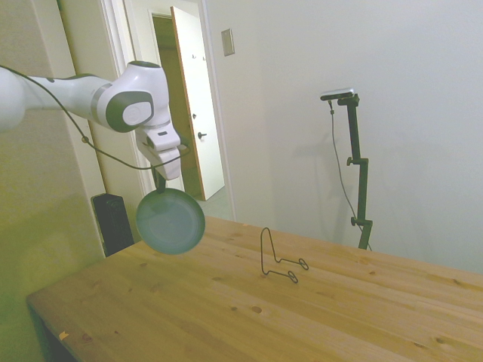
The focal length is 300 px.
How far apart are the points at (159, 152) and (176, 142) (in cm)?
4.5
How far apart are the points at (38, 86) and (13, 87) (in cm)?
13.4
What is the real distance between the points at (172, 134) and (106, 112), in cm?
16.0
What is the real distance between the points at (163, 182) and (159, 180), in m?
0.015
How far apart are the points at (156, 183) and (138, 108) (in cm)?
26.2
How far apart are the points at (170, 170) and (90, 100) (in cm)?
21.9
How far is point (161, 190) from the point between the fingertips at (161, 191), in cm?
1.4
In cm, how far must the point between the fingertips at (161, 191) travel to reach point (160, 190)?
1.6
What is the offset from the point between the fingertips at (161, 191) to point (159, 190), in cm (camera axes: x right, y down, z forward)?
0.1, -0.3, -1.7
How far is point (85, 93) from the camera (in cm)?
60.5
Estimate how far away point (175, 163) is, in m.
0.702
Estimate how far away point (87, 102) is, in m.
0.601
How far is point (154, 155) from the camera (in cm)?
73.6
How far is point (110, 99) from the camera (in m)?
0.572
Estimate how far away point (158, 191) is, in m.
0.825
